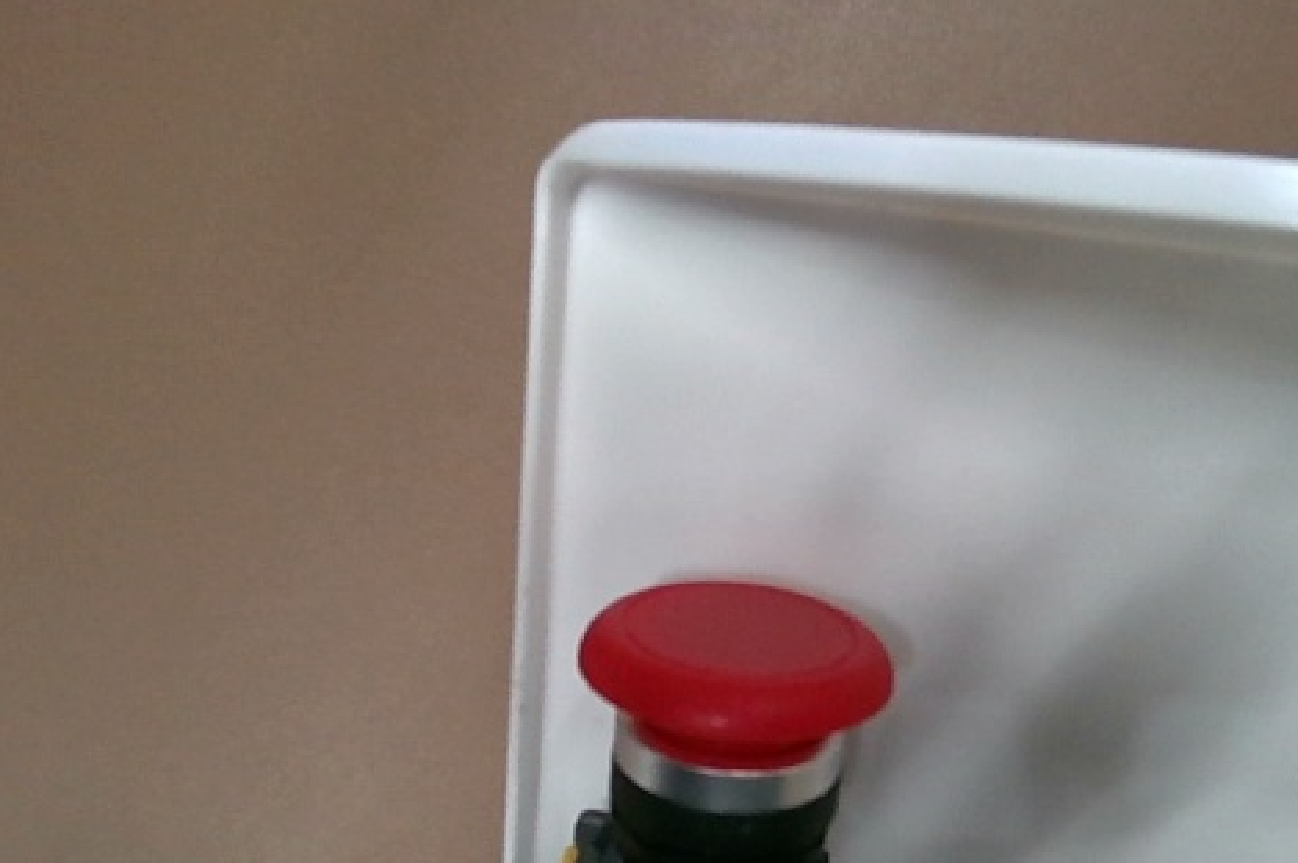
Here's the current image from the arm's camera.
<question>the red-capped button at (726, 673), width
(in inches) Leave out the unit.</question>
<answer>1.5</answer>
